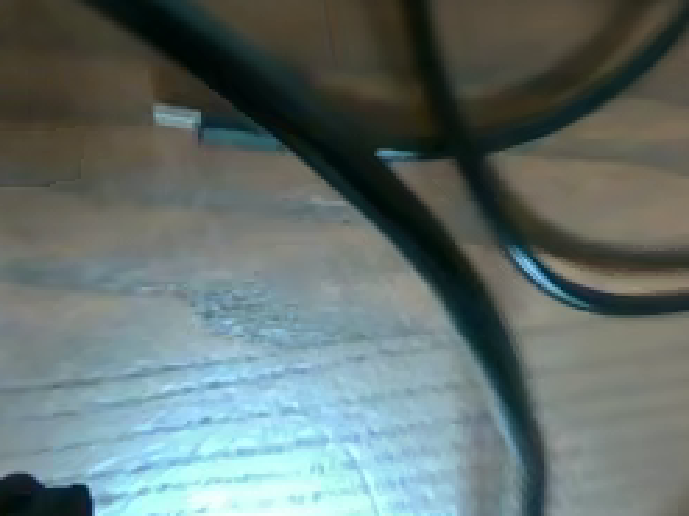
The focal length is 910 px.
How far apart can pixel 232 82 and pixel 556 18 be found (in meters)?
0.056

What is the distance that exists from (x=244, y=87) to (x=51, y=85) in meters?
0.028

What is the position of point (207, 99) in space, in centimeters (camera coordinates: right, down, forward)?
(-2.1, -2.6, 15.0)

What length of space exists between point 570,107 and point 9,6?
9.1cm

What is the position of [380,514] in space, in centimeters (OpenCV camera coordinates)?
(0.7, 4.6, 16.7)

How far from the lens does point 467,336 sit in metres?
0.162

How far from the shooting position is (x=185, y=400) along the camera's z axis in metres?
0.159

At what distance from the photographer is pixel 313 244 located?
15.6 cm

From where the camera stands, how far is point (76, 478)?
0.159 m

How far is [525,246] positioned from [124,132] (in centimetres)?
6.9

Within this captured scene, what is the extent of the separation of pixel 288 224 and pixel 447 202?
2.7 centimetres

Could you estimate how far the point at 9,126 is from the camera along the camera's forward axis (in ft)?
0.483

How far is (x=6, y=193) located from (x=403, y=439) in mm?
76

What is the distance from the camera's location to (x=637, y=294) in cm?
16.5

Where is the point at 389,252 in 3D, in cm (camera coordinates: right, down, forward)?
(0.8, -0.1, 15.8)

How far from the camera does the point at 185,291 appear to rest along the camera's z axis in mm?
155

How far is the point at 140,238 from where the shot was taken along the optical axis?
153mm

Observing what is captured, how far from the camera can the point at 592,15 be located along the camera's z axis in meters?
0.153
